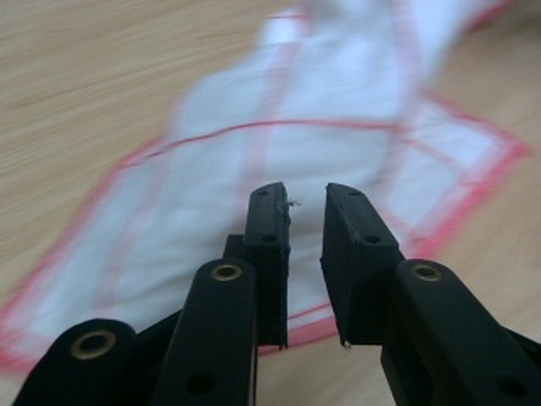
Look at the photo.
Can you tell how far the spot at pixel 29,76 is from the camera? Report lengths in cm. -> 21.8 cm
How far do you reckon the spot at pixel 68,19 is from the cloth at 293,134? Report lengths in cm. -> 18.5 cm
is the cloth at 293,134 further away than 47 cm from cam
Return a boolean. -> false
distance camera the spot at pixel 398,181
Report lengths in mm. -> 182 mm
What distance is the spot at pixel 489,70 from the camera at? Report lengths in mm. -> 235 mm
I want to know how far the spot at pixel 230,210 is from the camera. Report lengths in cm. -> 17.0 cm
